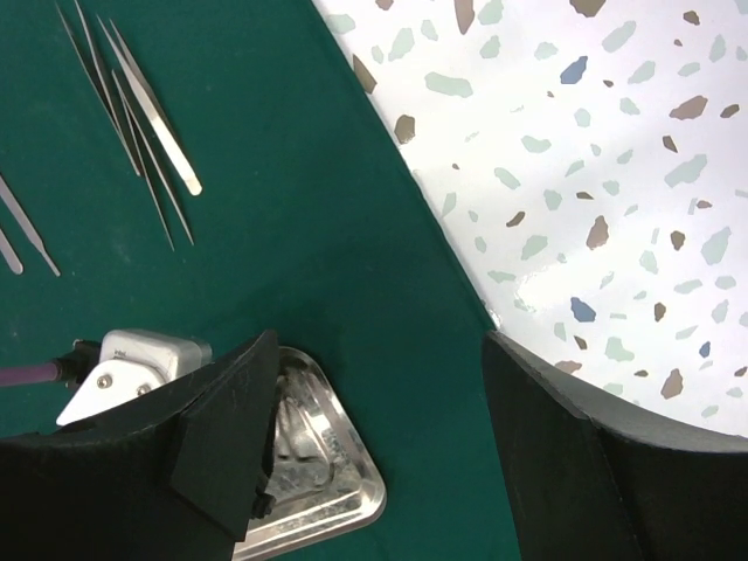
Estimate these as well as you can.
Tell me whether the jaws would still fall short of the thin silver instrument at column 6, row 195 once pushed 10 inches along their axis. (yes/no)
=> No
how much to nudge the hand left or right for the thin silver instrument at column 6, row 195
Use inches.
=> 12 inches to the left
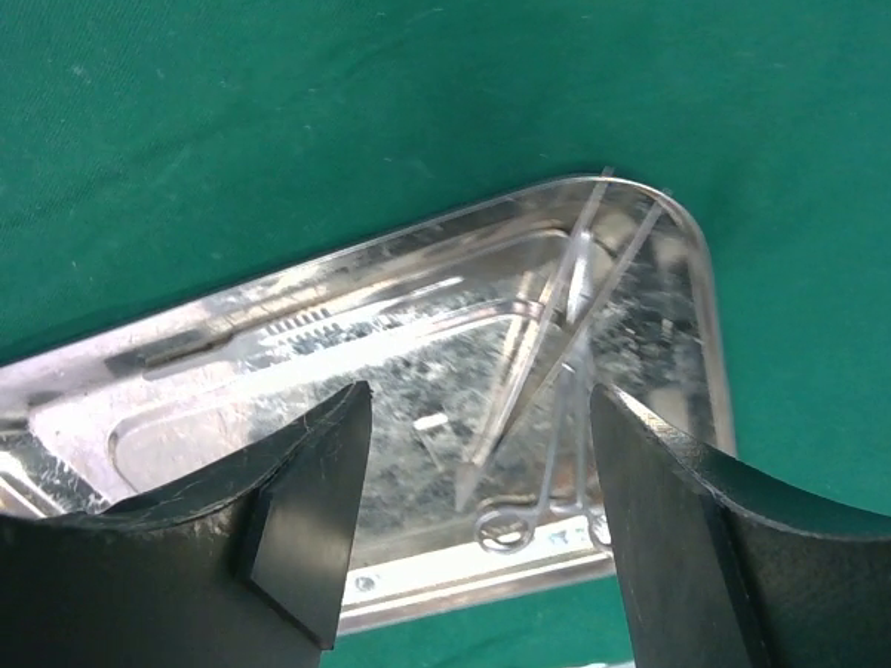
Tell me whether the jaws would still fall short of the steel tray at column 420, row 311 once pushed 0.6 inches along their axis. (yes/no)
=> Yes
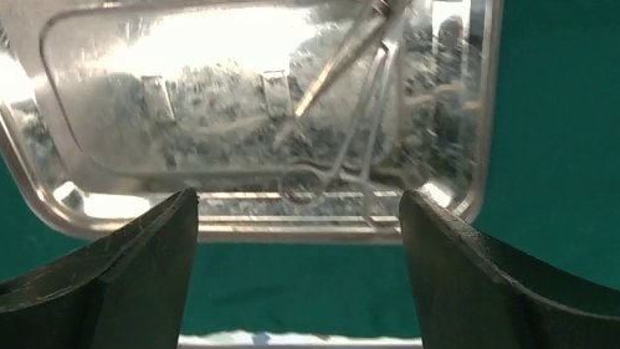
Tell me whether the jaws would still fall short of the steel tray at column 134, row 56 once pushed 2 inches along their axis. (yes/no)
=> Yes
